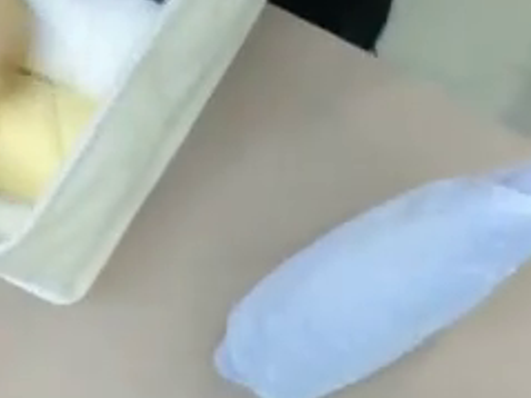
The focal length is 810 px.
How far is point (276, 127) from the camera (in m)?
0.561
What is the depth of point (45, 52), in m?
0.508
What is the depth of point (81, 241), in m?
0.475
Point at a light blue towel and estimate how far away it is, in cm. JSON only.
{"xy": [401, 272], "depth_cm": 41.0}
